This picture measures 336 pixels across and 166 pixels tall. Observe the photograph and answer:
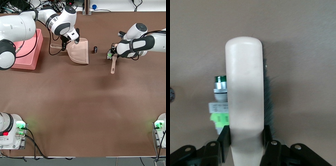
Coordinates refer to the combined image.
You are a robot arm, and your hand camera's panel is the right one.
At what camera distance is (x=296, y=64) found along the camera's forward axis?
0.159 m

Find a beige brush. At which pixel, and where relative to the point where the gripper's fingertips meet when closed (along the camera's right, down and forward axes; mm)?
(245, 79), offset (1, -63, -37)

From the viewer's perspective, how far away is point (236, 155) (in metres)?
0.141

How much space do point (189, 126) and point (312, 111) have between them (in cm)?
18.4

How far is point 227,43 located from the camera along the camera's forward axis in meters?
0.128

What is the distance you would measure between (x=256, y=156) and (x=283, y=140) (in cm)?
4.9

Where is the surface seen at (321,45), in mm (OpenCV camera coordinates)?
(78, -43, 149)

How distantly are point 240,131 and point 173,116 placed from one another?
0.146m

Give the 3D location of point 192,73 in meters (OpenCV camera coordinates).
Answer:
(-0.089, -0.014, 0.199)

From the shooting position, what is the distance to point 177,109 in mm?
214

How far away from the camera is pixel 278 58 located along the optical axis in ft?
0.538

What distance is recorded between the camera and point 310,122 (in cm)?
16.2

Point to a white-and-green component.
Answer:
(220, 103)

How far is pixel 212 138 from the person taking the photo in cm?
20.3

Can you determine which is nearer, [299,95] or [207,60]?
[299,95]

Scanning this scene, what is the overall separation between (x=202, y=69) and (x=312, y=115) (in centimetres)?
15.9

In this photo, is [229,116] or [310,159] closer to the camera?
[310,159]

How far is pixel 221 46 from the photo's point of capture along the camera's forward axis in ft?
0.596
